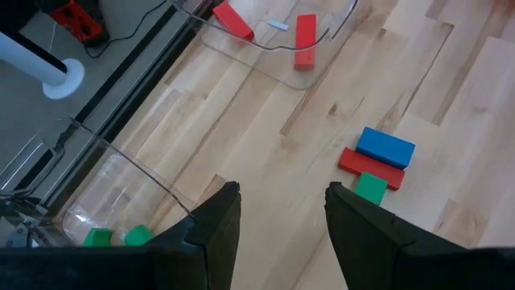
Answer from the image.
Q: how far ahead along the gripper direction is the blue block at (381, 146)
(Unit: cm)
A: About 19.3 cm.
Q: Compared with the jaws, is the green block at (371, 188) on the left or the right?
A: Right.
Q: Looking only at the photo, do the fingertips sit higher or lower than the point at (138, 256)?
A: Higher.
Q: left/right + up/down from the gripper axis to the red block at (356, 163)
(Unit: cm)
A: Right by 10.8 cm; down by 7.2 cm.
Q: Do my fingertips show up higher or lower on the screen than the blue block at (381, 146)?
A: Lower.
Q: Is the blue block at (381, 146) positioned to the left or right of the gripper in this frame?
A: Right.
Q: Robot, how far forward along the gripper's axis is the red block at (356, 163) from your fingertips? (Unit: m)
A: About 0.196 m.
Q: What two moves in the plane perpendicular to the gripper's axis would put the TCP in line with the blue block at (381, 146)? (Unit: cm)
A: Right by 13.3 cm; down by 4.8 cm.
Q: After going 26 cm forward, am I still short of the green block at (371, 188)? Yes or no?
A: No.
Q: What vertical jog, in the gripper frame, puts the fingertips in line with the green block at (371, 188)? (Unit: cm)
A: Down by 8.9 cm.
